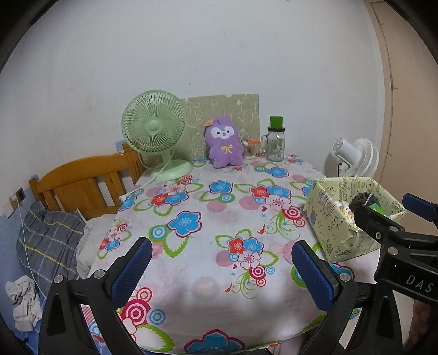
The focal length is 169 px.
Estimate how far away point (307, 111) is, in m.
0.707
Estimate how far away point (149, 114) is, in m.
0.438
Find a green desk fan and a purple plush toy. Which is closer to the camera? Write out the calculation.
Green desk fan: at (156, 134), depth ≈ 46.8 cm
Purple plush toy: at (225, 142), depth ≈ 62.4 cm
Depths: 46.8 < 62.4
Answer: green desk fan
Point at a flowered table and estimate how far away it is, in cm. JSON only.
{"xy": [208, 218], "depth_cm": 39.1}
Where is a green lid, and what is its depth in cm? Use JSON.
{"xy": [276, 122], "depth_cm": 59.4}
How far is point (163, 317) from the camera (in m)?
0.190
